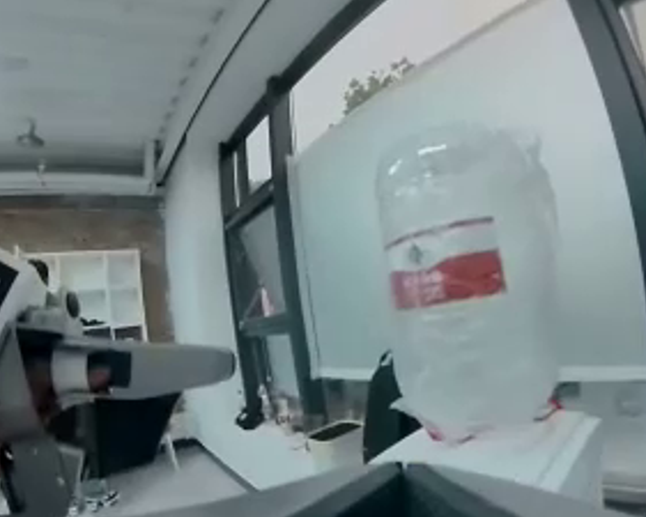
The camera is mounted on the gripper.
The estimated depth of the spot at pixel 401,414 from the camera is 107.2cm.
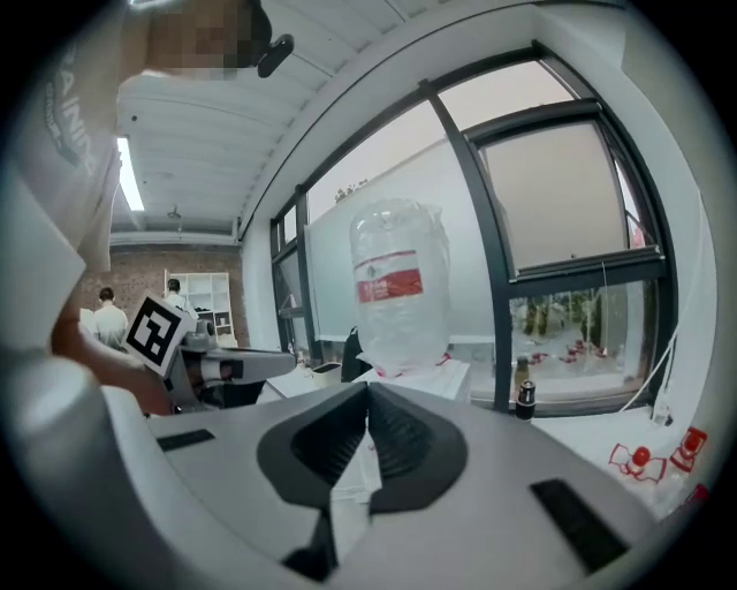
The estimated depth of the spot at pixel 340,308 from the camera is 154.7cm.
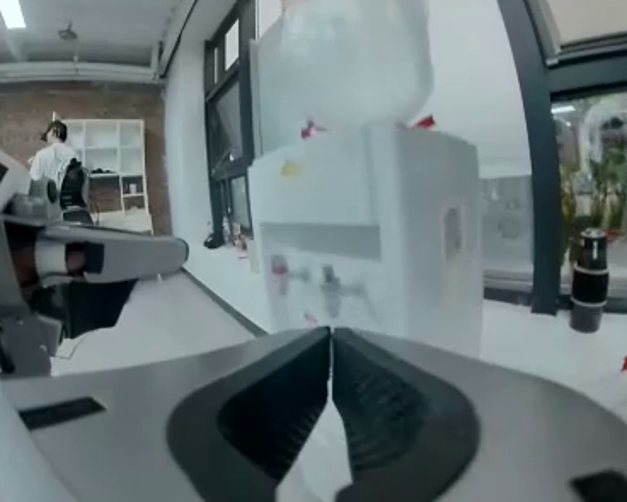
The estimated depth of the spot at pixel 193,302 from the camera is 212.7cm.
